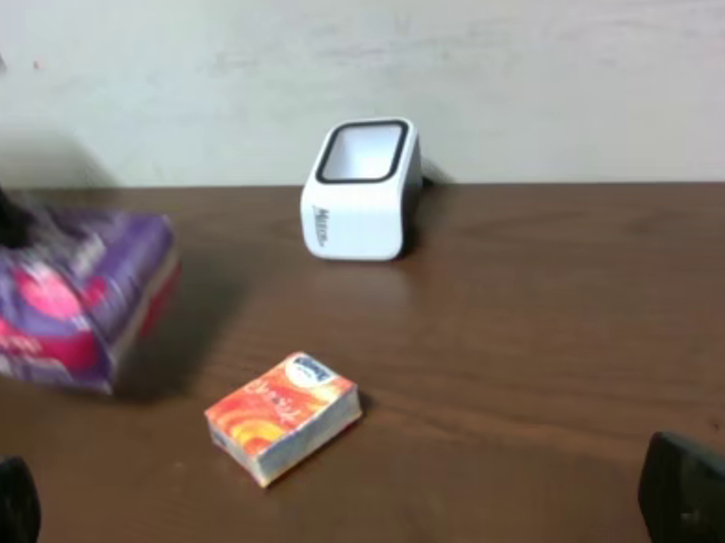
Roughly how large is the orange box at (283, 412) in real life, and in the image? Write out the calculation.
True span ≈ 7.3 cm
Endpoints: (229, 452), (337, 374)
Span in pixels = sqrt((337 - 229)^2 + (452 - 374)^2) = 133 px
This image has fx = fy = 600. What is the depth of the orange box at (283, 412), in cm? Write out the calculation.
Distance = focal length * true span / span in pixels = 600 * 7.3 / 133 = 32.9 cm
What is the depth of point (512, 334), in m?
0.395
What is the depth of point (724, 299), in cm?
38.6
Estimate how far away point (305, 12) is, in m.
0.590
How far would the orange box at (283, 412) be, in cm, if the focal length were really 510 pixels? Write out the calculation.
Distance = focal length * true span / span in pixels = 510 * 7.3 / 133 = 28.0 cm
